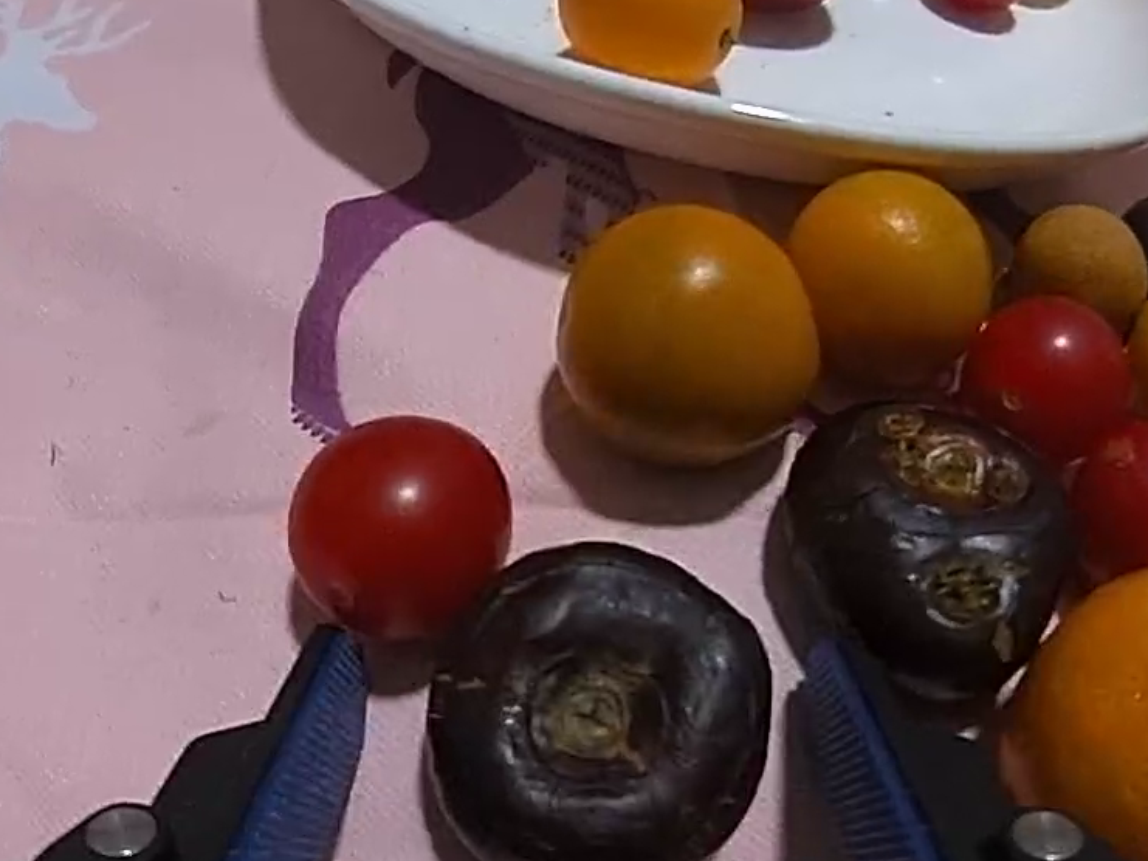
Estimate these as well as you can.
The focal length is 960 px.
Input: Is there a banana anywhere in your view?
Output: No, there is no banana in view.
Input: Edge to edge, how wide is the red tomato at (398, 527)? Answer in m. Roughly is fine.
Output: 0.03 metres
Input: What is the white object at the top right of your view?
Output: A white plate
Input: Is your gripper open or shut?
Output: Open
